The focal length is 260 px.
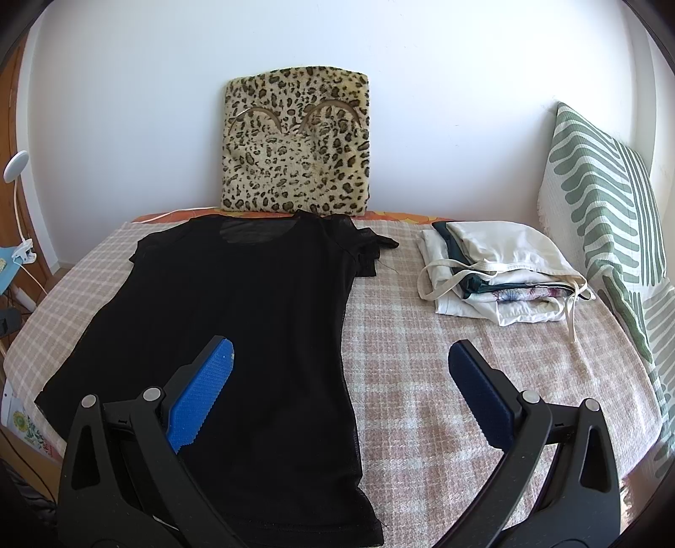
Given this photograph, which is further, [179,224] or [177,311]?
[179,224]

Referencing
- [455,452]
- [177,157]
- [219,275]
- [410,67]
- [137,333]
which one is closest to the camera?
[455,452]

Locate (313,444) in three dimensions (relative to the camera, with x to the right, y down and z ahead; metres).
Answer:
(-0.021, 0.149, 0.179)

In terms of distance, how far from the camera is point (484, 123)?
21.54 inches

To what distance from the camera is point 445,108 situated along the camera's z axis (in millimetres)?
542

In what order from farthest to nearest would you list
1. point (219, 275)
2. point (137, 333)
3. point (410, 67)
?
point (410, 67), point (219, 275), point (137, 333)

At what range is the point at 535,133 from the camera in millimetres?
525

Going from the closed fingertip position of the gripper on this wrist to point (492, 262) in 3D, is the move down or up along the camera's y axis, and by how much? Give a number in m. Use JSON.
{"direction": "up", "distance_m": 0.041}

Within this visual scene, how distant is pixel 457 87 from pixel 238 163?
59.6 cm

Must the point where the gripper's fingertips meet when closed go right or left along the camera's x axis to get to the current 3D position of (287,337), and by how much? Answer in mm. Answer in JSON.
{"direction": "left", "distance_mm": 58}

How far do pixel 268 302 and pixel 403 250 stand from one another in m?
0.253

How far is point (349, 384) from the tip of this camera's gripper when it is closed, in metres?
0.136

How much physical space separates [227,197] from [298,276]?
364 millimetres

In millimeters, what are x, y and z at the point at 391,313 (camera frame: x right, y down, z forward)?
(66, 60, 322)

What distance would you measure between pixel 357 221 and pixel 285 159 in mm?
224

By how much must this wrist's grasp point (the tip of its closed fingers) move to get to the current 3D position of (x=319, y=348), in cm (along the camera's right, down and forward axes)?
(-2.2, 5.0, 13.5)

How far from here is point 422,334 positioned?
0.290 meters

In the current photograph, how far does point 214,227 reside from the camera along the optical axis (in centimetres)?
50.1

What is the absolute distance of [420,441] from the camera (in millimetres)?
183

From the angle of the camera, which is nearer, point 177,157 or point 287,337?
point 287,337

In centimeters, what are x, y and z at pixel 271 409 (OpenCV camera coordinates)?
(-6.1, 13.0, 20.5)

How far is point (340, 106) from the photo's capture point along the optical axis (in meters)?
0.500

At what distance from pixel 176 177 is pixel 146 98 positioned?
286 millimetres

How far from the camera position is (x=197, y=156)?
606 mm

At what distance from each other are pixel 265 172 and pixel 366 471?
59.5 centimetres

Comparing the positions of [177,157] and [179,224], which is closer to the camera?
[179,224]

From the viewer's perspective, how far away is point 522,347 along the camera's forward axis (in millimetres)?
262
